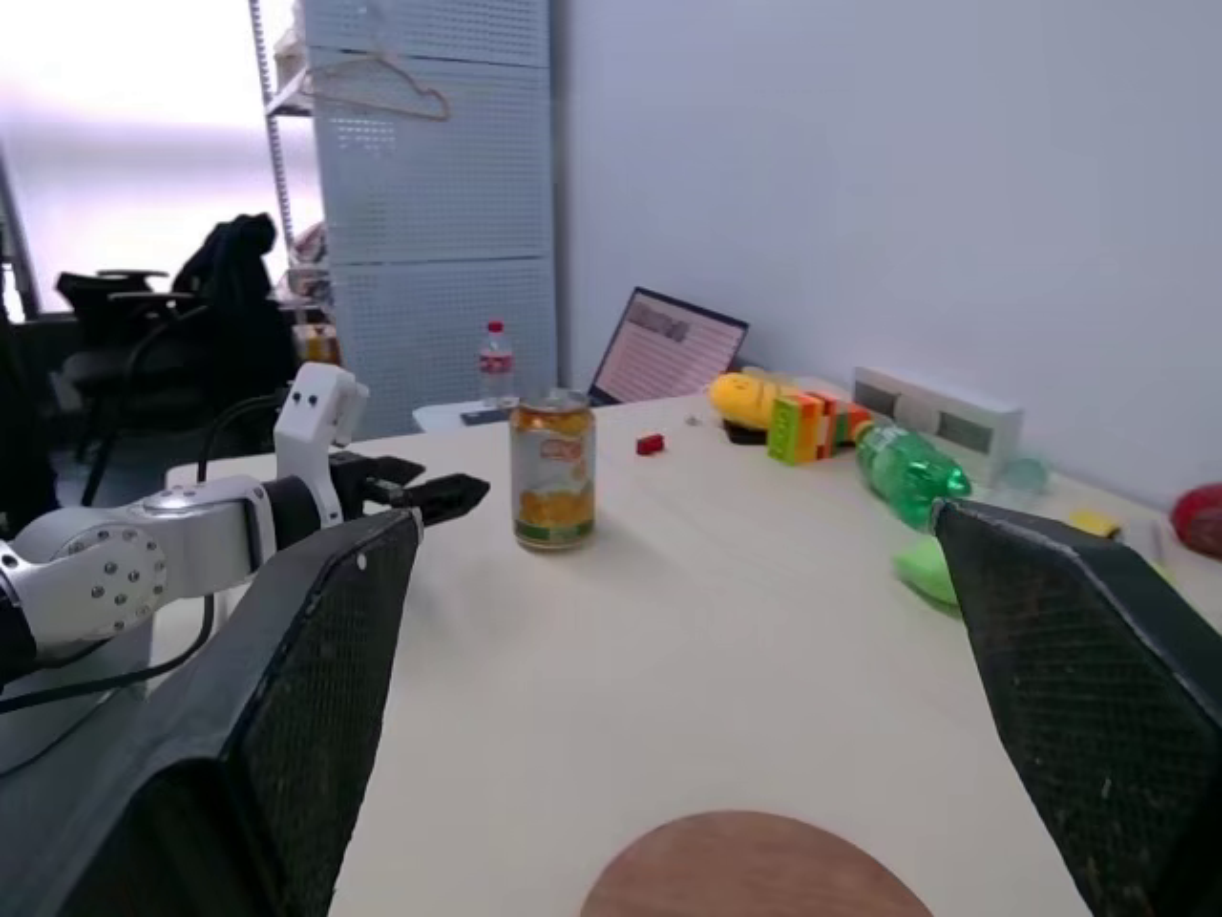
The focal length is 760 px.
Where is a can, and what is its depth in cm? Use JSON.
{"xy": [554, 425], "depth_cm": 54.2}
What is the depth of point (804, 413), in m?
0.722
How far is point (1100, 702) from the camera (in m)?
0.069
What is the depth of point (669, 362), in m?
1.134
